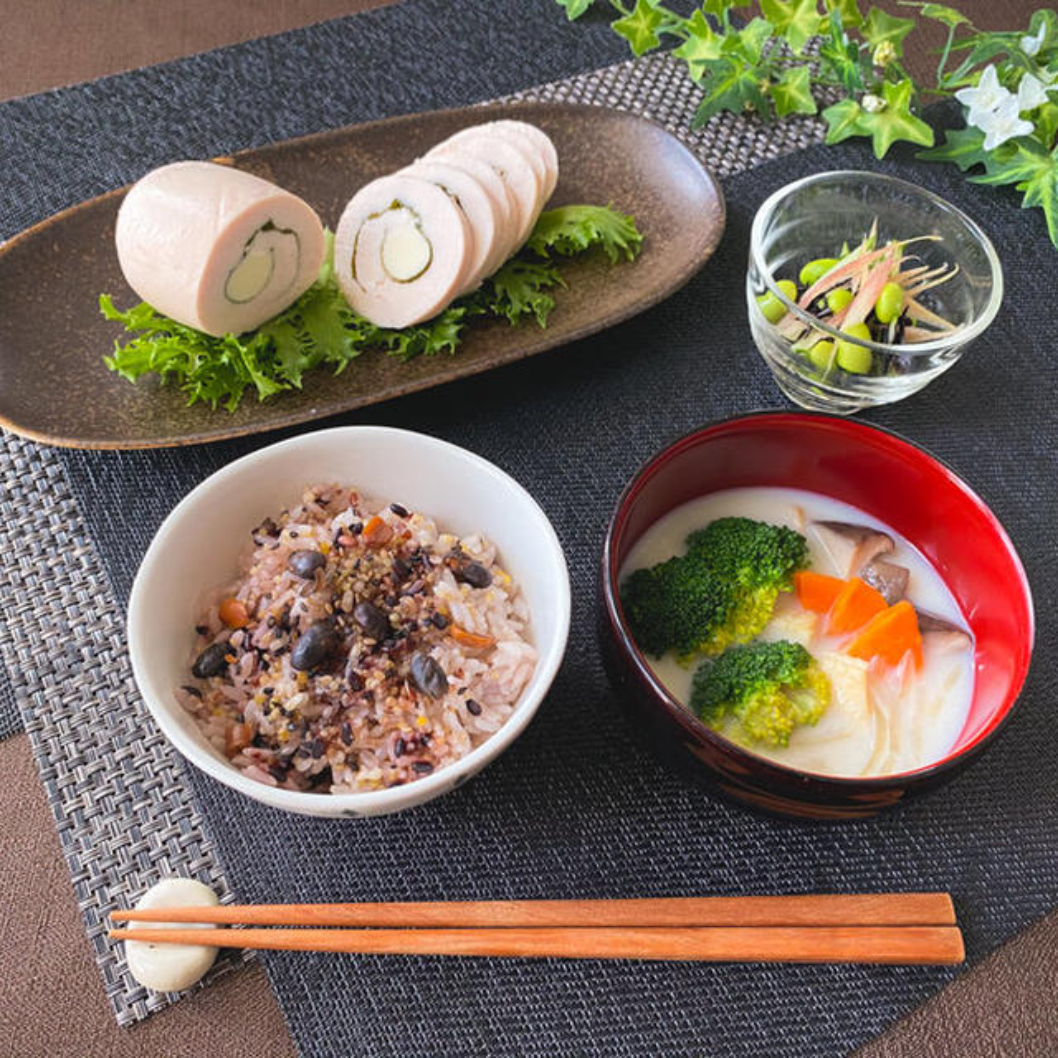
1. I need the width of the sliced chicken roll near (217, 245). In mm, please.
52
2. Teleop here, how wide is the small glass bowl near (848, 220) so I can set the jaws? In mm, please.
79
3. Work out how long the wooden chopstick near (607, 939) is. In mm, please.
219
